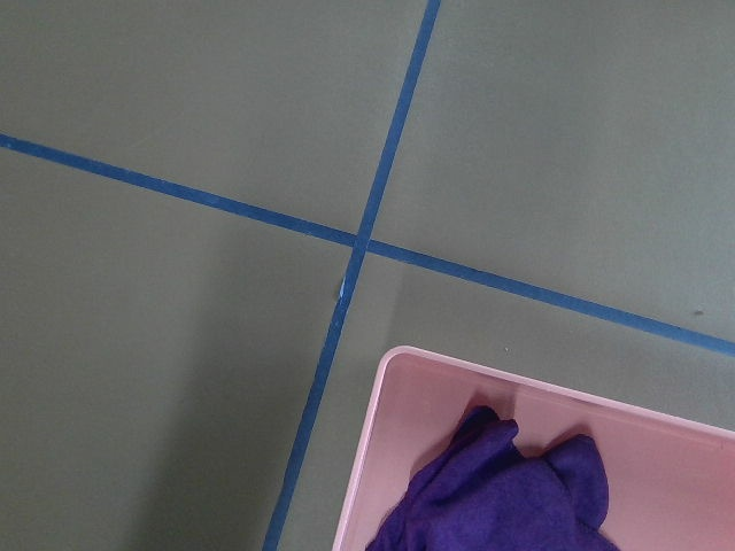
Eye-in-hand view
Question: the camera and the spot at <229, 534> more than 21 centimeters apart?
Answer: yep

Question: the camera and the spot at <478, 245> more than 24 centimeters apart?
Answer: yep

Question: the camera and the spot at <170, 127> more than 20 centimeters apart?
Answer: yep

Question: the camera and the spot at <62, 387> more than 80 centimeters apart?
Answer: nope

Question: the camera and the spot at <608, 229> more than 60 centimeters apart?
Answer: nope

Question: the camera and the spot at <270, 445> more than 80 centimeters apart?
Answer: nope

